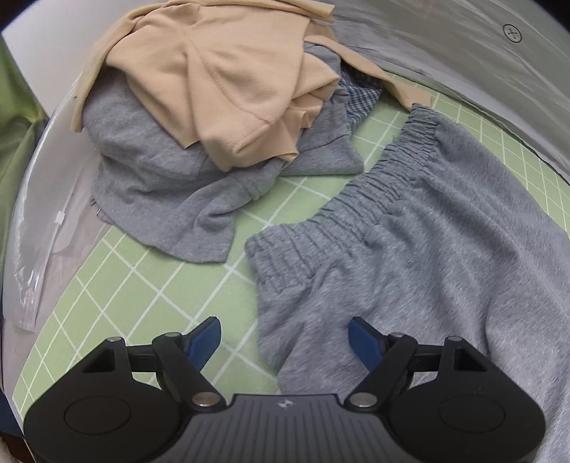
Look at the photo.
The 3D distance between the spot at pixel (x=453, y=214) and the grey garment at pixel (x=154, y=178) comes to 25.4 centimeters.
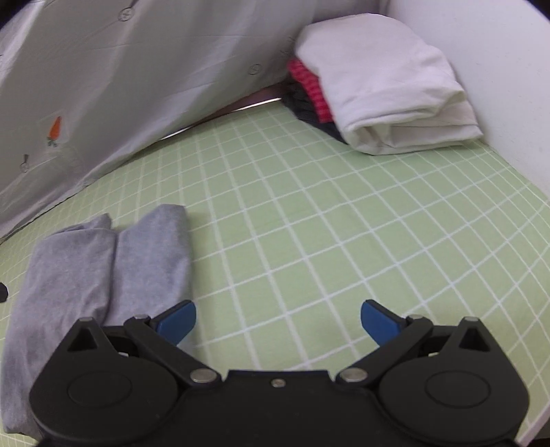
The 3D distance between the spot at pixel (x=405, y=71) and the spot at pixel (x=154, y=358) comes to 42.4 centimeters.
